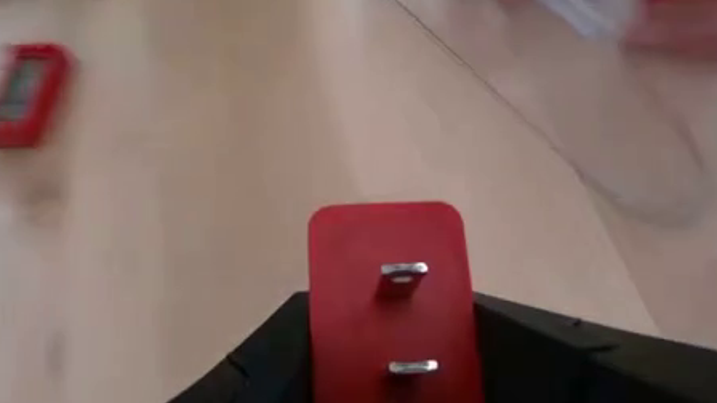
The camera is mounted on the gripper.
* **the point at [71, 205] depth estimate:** 257 millimeters
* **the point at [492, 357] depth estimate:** 81 millimeters
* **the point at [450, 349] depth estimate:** 88 millimeters
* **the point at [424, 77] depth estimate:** 264 millimeters
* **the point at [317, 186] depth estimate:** 242 millimeters
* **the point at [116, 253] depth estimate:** 239 millimeters
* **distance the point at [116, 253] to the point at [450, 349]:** 199 millimeters
